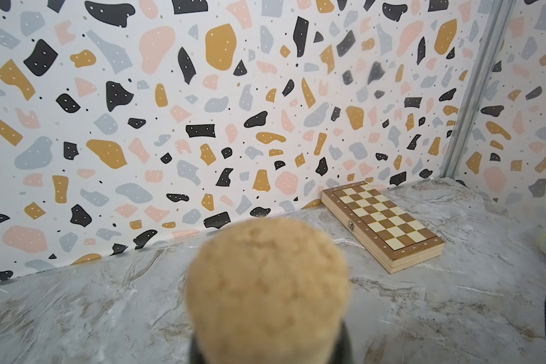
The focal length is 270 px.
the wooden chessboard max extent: 9.5 inches
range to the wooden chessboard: 19.9 inches
